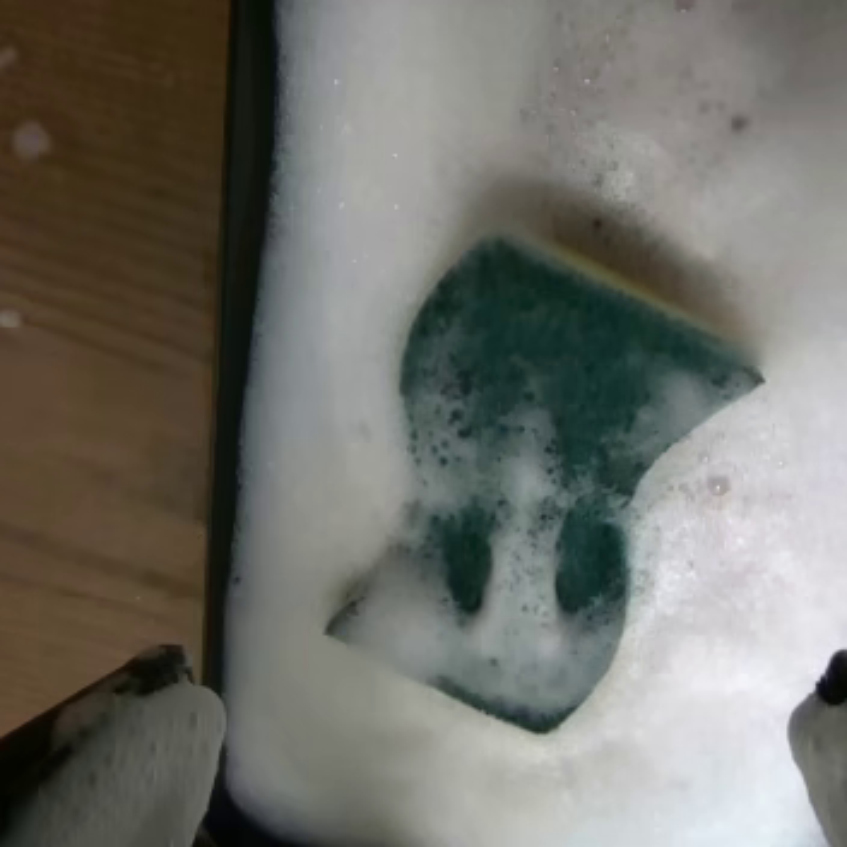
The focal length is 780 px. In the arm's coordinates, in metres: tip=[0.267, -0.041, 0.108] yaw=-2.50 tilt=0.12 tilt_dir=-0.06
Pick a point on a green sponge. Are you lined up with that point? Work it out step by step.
Green sponge: at (549, 463)
Spot straight below the gripper: (540, 411)
Gap right in the image ≈ 0.003 m
Gap up in the image ≈ -0.013 m
Image right, in the arm's axes = (cos(yaw), sin(yaw)) = (cos(-2.50), sin(-2.50)) = (-0.801, -0.598)
Image up, in the arm's axes = (-sin(yaw), cos(yaw)) = (0.598, -0.801)
Move = gap right × image right + gap up × image up = 0.003 × (-0.801, -0.598) + (-0.013) × (0.598, -0.801) = (-0.010, 0.009) m
New position = tip + move = (0.267, -0.041) + (-0.010, 0.009) = (0.257, -0.032) m
Length of the move = √((-0.010)² + 0.009²) = 0.013 m
Lined up (within 0.02 m)? 0.013 < 0.02, so yes
